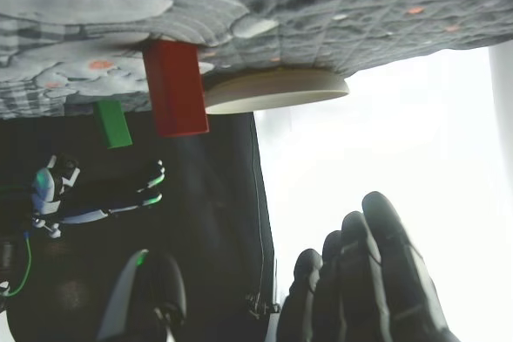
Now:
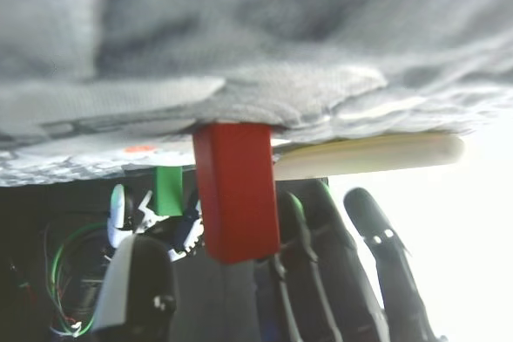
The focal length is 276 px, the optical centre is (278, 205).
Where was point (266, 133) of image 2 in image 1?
[195, 52]
